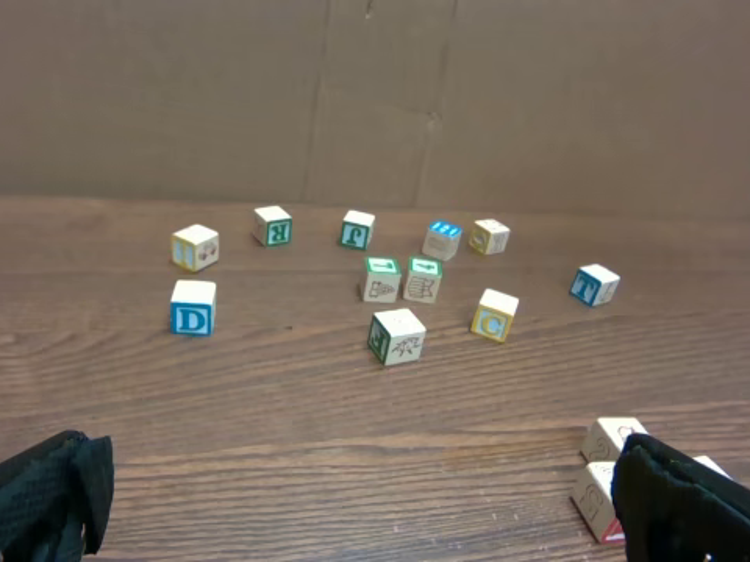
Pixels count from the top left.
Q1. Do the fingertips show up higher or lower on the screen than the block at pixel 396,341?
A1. lower

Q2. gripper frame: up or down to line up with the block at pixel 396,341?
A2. down

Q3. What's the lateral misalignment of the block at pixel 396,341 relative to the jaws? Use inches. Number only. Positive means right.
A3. 1.5

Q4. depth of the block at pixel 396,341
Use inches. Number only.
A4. 14.7

